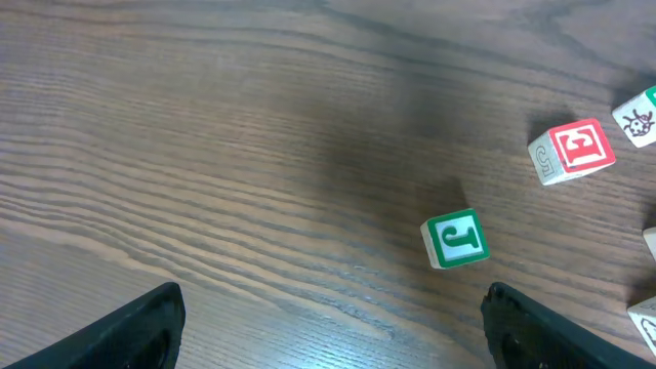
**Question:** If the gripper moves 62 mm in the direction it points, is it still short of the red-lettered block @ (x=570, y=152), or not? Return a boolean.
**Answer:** true

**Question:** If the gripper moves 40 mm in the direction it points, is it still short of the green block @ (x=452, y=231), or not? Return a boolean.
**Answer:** true

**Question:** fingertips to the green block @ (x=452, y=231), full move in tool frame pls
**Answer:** right 73 mm; down 39 mm; forward 94 mm

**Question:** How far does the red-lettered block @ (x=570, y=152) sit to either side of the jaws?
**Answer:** right 145 mm

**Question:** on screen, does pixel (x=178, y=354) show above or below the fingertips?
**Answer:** below

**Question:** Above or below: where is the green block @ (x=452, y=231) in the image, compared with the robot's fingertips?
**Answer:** above

